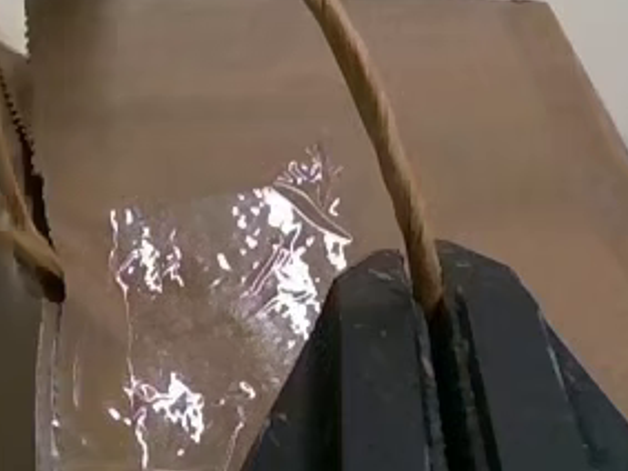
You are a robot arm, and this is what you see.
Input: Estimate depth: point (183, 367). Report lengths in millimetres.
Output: about 135 millimetres
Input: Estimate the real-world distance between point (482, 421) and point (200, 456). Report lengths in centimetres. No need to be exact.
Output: about 7 centimetres
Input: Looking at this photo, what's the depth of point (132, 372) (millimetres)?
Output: about 134 millimetres
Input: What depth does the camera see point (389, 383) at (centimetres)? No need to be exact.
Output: about 7 centimetres
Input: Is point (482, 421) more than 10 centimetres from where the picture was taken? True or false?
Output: false
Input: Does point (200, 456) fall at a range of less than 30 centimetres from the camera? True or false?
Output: true
